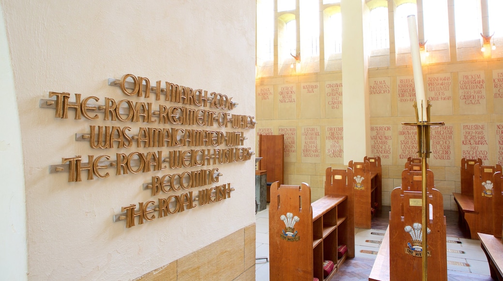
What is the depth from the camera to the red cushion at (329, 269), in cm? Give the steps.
Edge pixels: (327, 260), (327, 276)
Real span parallel to the image plane ~ 20.9 cm
Span in the image = 276 - 260 = 16 px
Focal length ~ 310 px
Distance = focal length * real span / span in the image = 310 * 20.9 / 16 = 404.9 cm
